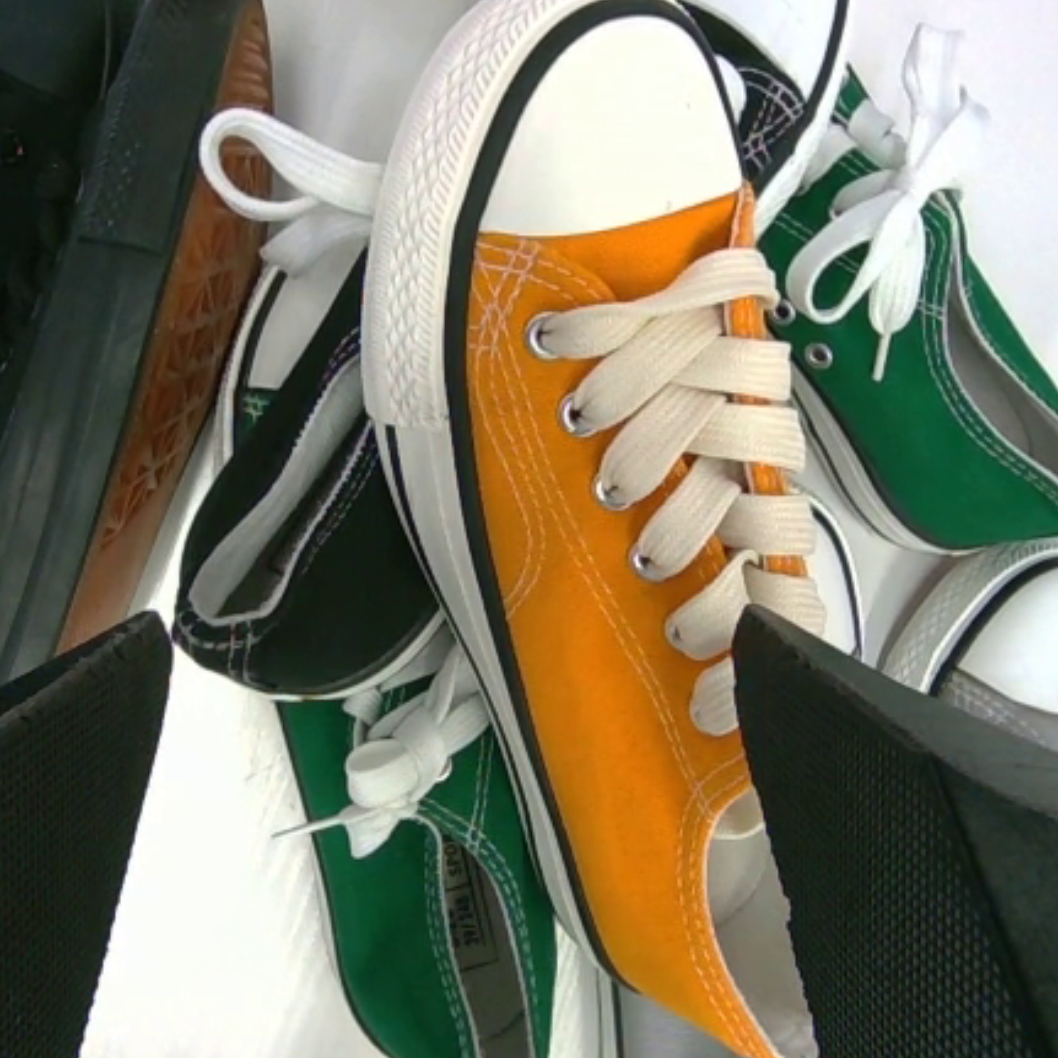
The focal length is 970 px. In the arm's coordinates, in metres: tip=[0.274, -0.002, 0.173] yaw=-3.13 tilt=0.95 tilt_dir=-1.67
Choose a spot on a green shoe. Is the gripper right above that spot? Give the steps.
Green shoe: at (948, 438)
Where the gripper would land: (394, 612)
Offset right in the picture ≈ 0.169 m
Offset up in the picture ≈ 0.048 m
Picture right, in the arm's axes = (cos(yaw), sin(yaw)) = (cos(-3.13), sin(-3.13)) = (-1.000, -0.012)
Picture up, in the arm's axes = (-sin(yaw), cos(yaw)) = (0.012, -1.000)
Move = offset right · picture right + offset up · picture up = 0.169 · (-1.000, -0.012) + 0.048 · (0.012, -1.000) = (-0.168, -0.050) m
Target = tip + move = (0.274, -0.002) + (-0.168, -0.050) = (0.106, -0.052) m
Length of the move = √((-0.168)² + (-0.050)²) = 0.175 m
Lined up (within 0.02 m)? 0.175 ≥ 0.02, so no
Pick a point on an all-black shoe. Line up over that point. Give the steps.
All-black shoe: at (23, 450)
Where the gripper would land: (394, 612)
Offset right in the picture ≈ -0.083 m
Offset up in the picture ≈ 0.037 m
Picture right, in the arm's axes = (cos(yaw), sin(yaw)) = (cos(-3.13), sin(-3.13)) = (-1.000, -0.012)
Picture up, in the arm's axes = (-sin(yaw), cos(yaw)) = (0.012, -1.000)
Move = offset right · picture right + offset up · picture up = -0.083 · (-1.000, -0.012) + 0.037 · (0.012, -1.000) = (0.083, -0.036) m
Target = tip + move = (0.274, -0.002) + (0.083, -0.036) = (0.357, -0.038) m
Length of the move = √(0.083² + (-0.036)²) = 0.090 m
Lined up already (within 0.02 m)? 0.090 ≥ 0.02, so no
